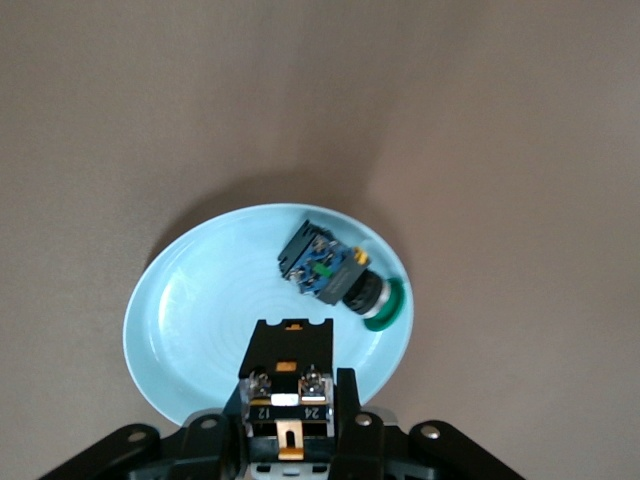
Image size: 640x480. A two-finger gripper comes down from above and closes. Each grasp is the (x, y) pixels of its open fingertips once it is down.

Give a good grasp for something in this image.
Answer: [[301, 298], [305, 182]]

